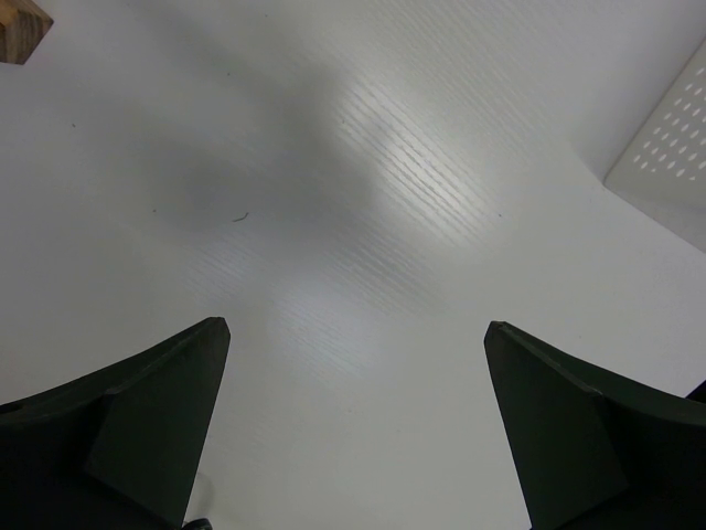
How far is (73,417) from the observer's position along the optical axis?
7.0 centimetres

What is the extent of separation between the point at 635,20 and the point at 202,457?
1.327ft

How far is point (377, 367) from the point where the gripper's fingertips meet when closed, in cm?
17.0

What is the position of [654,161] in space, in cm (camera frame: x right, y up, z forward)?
(16.7, 6.2, 24.4)

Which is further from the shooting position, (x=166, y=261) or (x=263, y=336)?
(x=263, y=336)

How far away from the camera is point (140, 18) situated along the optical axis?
0.725 ft

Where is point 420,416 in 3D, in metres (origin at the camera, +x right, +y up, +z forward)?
(0.046, -0.112, 0.331)

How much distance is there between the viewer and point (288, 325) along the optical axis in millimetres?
293

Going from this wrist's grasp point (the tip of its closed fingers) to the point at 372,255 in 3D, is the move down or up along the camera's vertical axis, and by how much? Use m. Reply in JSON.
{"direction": "up", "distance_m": 0.031}

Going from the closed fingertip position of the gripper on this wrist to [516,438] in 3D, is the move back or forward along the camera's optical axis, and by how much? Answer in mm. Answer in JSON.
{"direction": "back", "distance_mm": 29}

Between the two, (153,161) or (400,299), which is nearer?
(153,161)

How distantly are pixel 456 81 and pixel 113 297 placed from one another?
24.8 cm

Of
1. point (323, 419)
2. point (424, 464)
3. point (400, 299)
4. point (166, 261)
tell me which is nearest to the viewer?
point (166, 261)

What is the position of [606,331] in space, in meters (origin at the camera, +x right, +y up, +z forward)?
(0.181, -0.045, 0.319)

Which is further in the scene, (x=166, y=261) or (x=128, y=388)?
(x=166, y=261)

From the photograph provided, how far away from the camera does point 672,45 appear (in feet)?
0.818

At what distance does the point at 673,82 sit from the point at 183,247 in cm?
31.3

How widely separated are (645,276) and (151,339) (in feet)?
1.129

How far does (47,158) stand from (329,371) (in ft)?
0.706

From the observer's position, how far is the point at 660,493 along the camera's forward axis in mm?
63

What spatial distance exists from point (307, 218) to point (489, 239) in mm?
118

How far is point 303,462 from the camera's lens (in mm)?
337

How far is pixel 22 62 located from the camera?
0.726 feet

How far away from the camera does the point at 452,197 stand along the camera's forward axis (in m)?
0.271

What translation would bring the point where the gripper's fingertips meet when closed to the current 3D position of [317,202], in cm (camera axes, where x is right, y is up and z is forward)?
(-2.4, 6.3, 11.5)

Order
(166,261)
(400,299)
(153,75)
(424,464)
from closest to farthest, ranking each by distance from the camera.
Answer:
(153,75) < (166,261) < (400,299) < (424,464)

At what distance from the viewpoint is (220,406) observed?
312 mm
